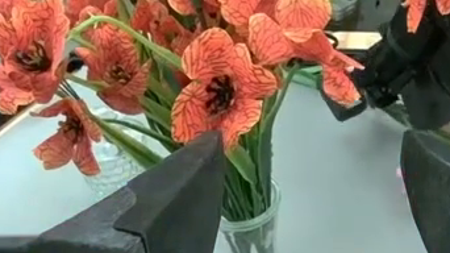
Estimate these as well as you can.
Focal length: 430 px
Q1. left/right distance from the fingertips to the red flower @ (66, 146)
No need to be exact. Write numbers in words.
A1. Left by eight centimetres.

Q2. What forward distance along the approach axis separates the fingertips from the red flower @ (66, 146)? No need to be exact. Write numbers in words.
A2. Four centimetres.

